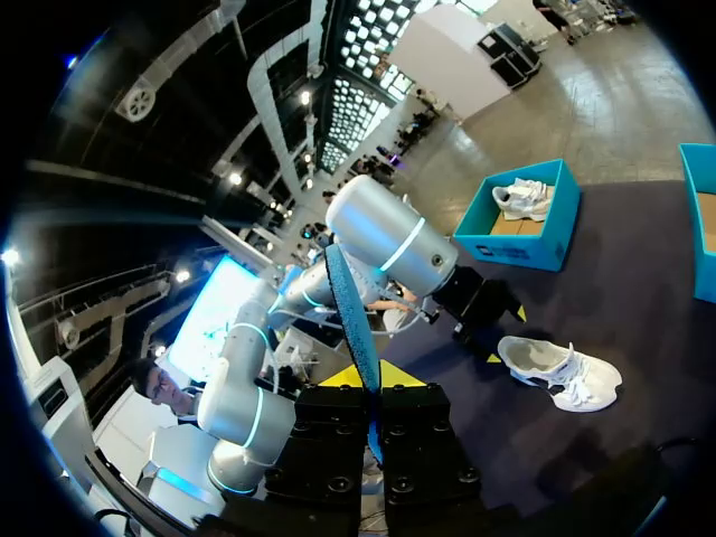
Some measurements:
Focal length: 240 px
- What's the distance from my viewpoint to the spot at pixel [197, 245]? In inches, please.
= 211.1
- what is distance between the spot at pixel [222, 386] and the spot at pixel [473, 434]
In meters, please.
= 0.545
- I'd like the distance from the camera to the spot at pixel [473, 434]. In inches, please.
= 17.0
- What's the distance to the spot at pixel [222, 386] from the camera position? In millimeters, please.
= 298
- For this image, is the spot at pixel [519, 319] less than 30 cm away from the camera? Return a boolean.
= false
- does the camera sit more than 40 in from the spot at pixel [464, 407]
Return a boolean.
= false
